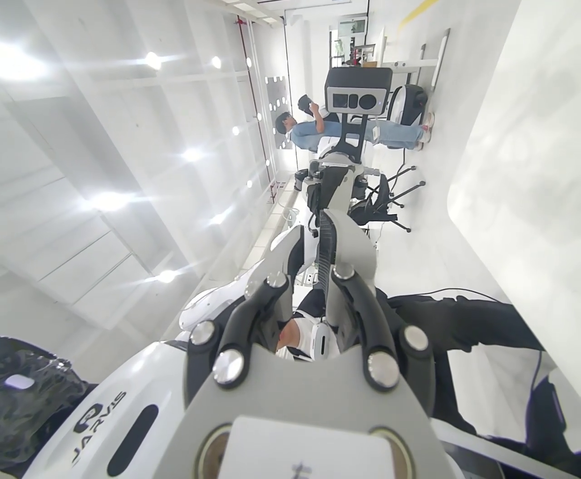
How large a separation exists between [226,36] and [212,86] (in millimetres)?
1288

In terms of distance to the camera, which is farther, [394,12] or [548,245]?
[394,12]

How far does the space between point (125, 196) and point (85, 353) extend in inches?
82.85

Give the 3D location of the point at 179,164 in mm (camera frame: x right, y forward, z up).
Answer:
(-2228, 3485, 1022)

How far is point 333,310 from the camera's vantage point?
0.289 feet

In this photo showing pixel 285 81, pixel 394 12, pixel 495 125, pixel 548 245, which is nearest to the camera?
pixel 548 245

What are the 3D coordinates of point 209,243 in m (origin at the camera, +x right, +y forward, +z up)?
(-2.029, 4.150, -0.398)

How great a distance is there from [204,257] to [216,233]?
22.29 inches

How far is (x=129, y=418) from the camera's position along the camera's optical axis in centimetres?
29.0

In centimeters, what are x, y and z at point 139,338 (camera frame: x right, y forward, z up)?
(-261.5, 313.8, -176.7)

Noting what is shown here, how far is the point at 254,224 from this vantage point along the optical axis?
213.66 inches

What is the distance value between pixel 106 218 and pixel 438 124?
13.742 feet

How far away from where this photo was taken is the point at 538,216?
0.209 m

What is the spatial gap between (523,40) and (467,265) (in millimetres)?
1512

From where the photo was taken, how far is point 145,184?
3022 millimetres

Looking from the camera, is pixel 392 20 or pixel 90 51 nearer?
pixel 90 51

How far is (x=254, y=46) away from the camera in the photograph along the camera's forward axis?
198.51 inches

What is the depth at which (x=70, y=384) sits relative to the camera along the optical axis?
1.263ft

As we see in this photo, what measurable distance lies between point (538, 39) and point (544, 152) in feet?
0.435

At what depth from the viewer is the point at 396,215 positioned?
8.193 ft

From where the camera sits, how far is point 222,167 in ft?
14.469

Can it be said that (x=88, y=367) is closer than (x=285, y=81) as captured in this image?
Yes

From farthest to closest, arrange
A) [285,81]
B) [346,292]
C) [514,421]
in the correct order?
[285,81] > [514,421] > [346,292]
